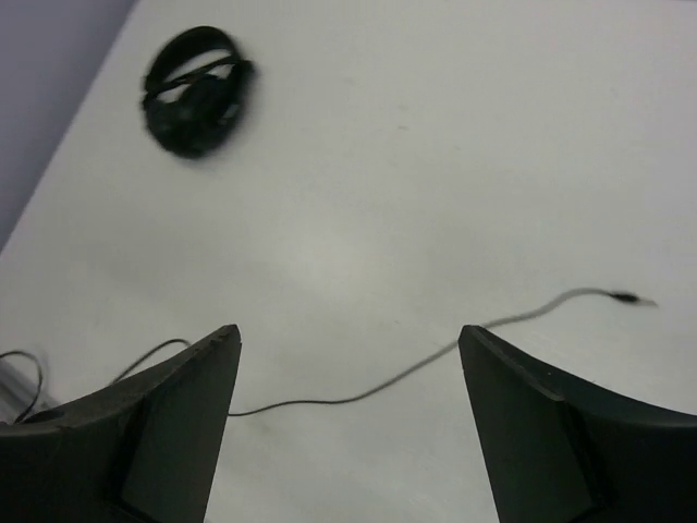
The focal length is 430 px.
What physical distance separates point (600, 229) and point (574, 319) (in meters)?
0.09

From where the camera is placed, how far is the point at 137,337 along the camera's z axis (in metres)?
0.55

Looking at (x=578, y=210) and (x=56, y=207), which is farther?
(x=56, y=207)

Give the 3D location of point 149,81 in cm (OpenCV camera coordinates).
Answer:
(-29.8, -26.7, 61.9)

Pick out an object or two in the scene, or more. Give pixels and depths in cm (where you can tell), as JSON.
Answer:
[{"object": "cable", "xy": [436, 357]}, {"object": "plug", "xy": [632, 296], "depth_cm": 38.3}]

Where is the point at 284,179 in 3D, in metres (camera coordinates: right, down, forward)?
(-0.087, -0.108, 0.541)

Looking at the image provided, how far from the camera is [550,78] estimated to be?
461mm

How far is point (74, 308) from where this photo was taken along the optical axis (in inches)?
23.65

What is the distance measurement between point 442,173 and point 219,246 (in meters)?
0.29

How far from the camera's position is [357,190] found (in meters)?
0.50

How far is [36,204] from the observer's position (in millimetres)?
686

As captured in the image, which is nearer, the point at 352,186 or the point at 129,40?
the point at 352,186

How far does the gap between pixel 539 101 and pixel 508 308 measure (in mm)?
228

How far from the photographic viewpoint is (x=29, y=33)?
2.169 feet

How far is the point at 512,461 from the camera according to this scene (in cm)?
10.2

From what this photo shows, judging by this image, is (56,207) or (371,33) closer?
(371,33)

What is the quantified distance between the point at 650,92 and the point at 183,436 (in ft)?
1.69

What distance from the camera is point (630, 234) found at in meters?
0.40
